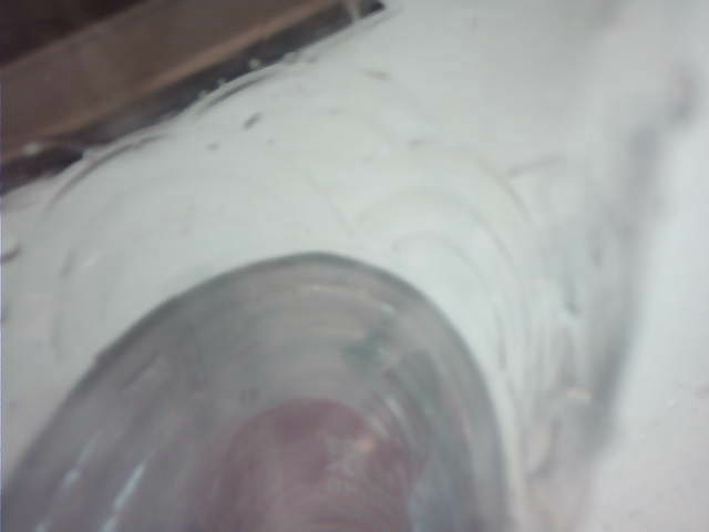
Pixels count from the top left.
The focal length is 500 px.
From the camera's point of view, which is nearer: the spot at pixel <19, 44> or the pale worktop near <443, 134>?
The pale worktop near <443, 134>.
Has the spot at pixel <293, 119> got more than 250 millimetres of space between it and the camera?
Yes.
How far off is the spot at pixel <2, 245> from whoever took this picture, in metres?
0.354 metres.
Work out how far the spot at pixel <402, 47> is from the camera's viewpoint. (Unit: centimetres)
38.9 centimetres.
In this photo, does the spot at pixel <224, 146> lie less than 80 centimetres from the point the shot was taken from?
Yes.
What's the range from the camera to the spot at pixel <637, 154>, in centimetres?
25.2 centimetres.
